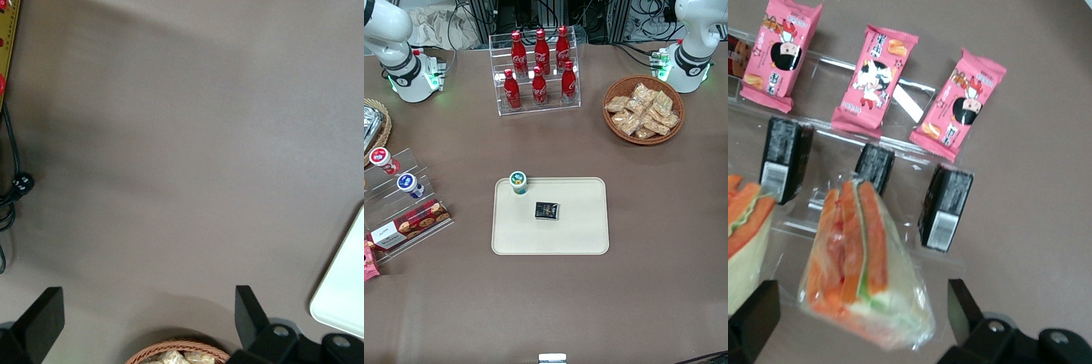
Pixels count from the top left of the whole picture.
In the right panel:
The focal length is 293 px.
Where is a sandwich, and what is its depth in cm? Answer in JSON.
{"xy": [863, 266], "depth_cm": 15.2}
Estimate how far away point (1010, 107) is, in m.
0.384
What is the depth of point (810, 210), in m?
0.397
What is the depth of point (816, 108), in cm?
38.1
